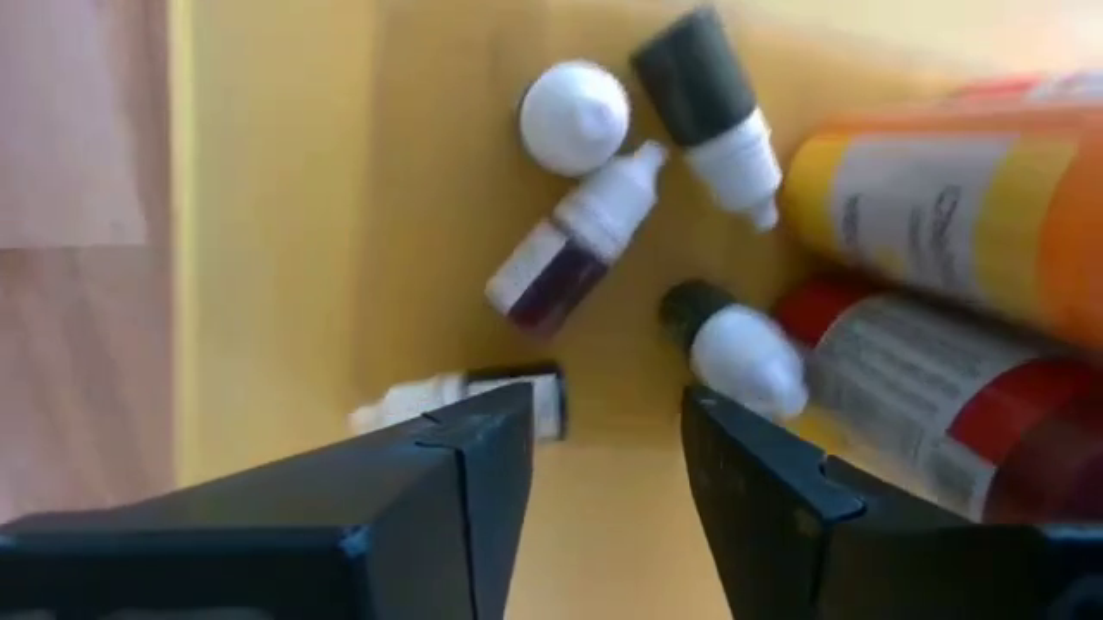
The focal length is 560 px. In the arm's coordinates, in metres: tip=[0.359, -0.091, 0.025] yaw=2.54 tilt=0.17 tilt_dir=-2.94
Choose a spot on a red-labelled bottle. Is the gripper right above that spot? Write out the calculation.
Red-labelled bottle: pixel (971, 402)
Going straight down, the gripper lands at: (587, 353)
Offset right in the image ~ 0.051 m
Offset up in the image ~ 0.010 m (measured parallel to the ground, though from here the point appears below the landing spot)
Image right, in the arm's axes = (cos(yaw), sin(yaw)) = (cos(2.54), sin(2.54)) = (-0.824, 0.566)
Image up, in the arm's axes = (-sin(yaw), cos(yaw)) = (-0.566, -0.824)
Move = offset right * image right + offset up * image up = 0.051 * (-0.824, 0.566) + 0.010 * (-0.566, -0.824) = (-0.048, 0.021) m
New position = tip + move = (0.359, -0.091) + (-0.048, 0.021) = (0.311, -0.070) m
Length of the move = sqrt((-0.048)**2 + 0.021**2) = 0.052 m
Lined up (within 0.02 m)? 0.052 >= 0.02, so no
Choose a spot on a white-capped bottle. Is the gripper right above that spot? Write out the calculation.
White-capped bottle: pixel (745, 359)
Going straight down, the gripper lands at: (587, 353)
Offset right in the image ~ 0.024 m
Offset up in the image ~ 0.011 m
Image right, in the arm's axes = (cos(yaw), sin(yaw)) = (cos(2.54), sin(2.54)) = (-0.824, 0.566)
Image up, in the arm's axes = (-sin(yaw), cos(yaw)) = (-0.566, -0.824)
Move = offset right * image right + offset up * image up = 0.024 * (-0.824, 0.566) + 0.011 * (-0.566, -0.824) = (-0.026, 0.005) m
New position = tip + move = (0.359, -0.091) + (-0.026, 0.005) = (0.333, -0.086) m
Length of the move = sqrt((-0.026)**2 + 0.005**2) = 0.026 m
Lined up (within 0.02 m)? 0.026 >= 0.02, so no
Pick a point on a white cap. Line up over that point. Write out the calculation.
White cap: pixel (576, 97)
Going straight down, the gripper lands at: (587, 353)
Offset right in the image ~ -0.006 m
Offset up in the image ~ 0.059 m
Image right, in the arm's axes = (cos(yaw), sin(yaw)) = (cos(2.54), sin(2.54)) = (-0.824, 0.566)
Image up, in the arm's axes = (-sin(yaw), cos(yaw)) = (-0.566, -0.824)
Move = offset right * image right + offset up * image up = -0.006 * (-0.824, 0.566) + 0.059 * (-0.566, -0.824) = (-0.028, -0.052) m
New position = tip + move = (0.359, -0.091) + (-0.028, -0.052) = (0.331, -0.143) m
Length of the move = sqrt((-0.028)**2 + (-0.052)**2) = 0.059 m
Already lined up (within 0.02 m)? 0.059 >= 0.02, so no
